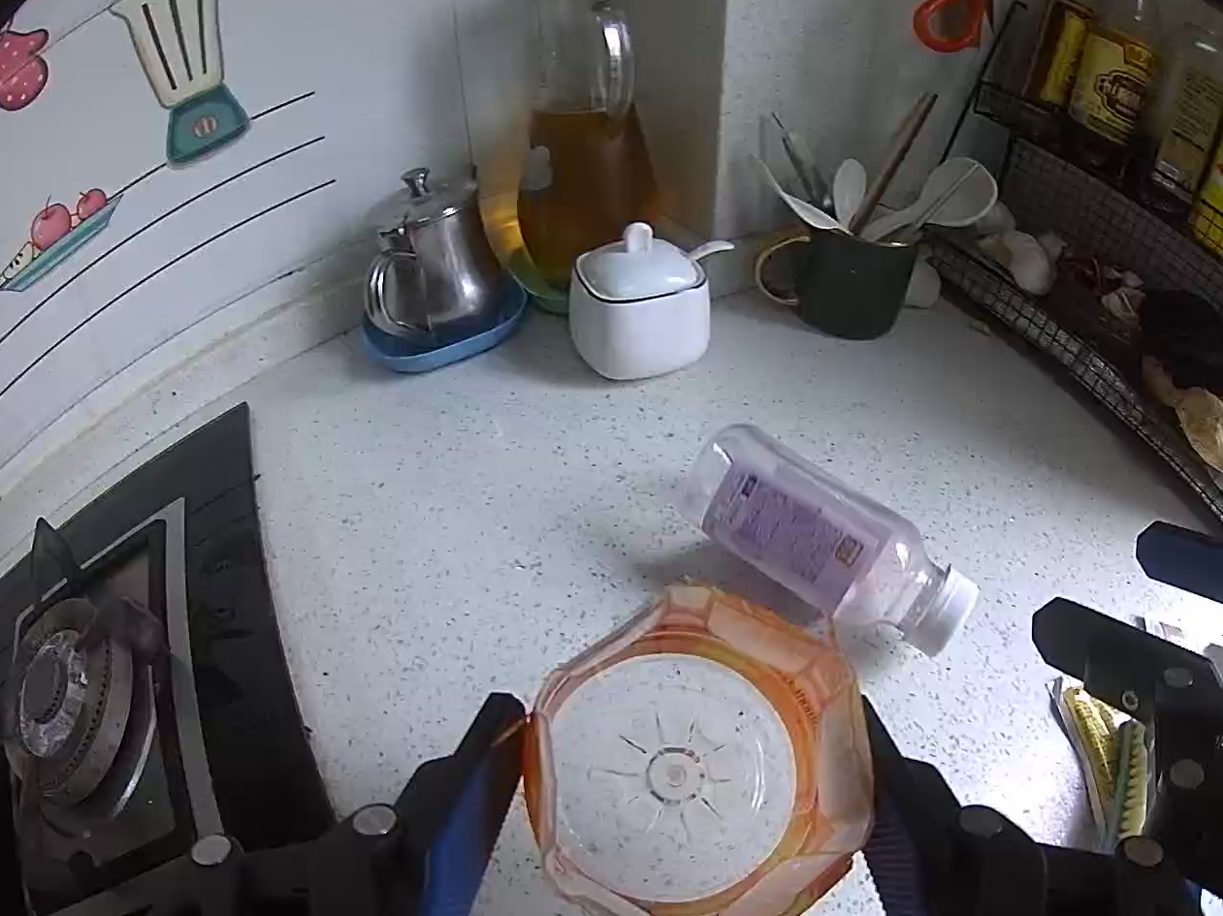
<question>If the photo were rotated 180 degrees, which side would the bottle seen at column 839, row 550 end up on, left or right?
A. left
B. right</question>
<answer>A.</answer>
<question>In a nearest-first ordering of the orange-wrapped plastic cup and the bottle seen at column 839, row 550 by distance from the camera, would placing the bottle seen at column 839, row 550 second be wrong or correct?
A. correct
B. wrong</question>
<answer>A.</answer>
